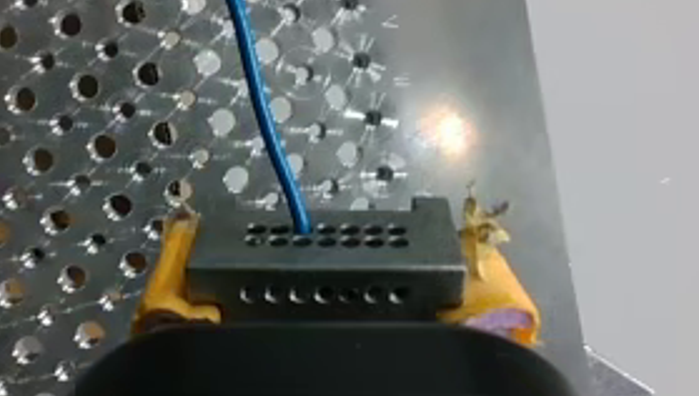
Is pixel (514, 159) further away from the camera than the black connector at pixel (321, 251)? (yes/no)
Yes.
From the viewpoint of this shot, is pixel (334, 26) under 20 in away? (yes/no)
Yes.
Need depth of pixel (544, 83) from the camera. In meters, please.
0.295
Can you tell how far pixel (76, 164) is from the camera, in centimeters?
24.5
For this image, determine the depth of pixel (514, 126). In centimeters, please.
27.5
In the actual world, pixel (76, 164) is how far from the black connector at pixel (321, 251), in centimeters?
15.2
